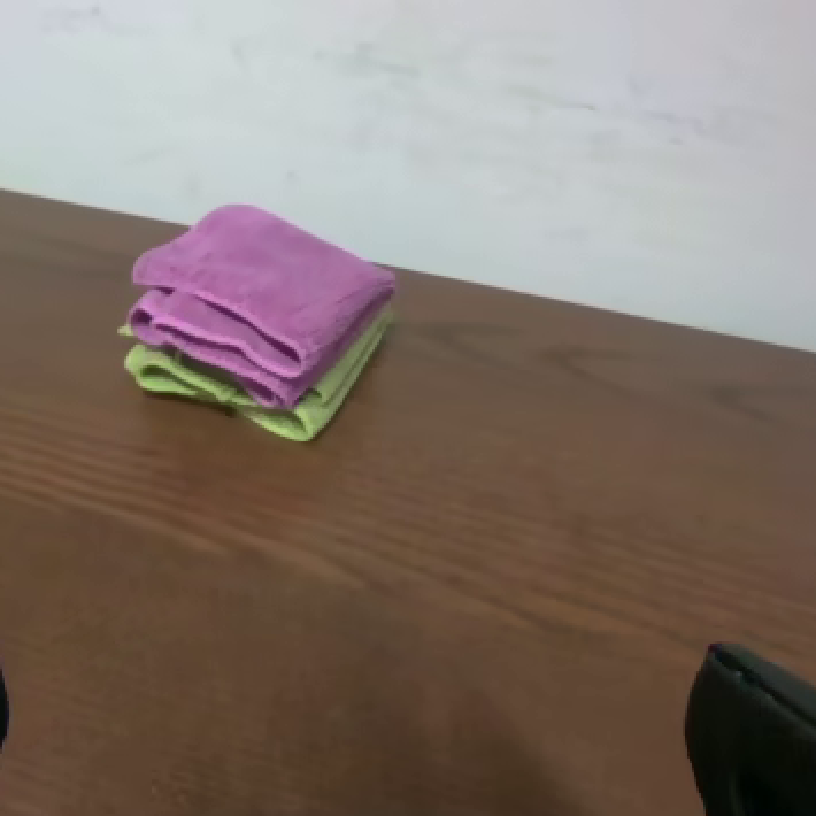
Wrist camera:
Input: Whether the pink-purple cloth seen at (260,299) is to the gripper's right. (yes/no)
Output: no
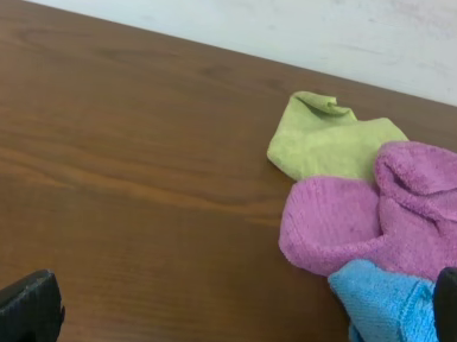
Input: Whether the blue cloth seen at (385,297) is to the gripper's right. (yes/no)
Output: yes
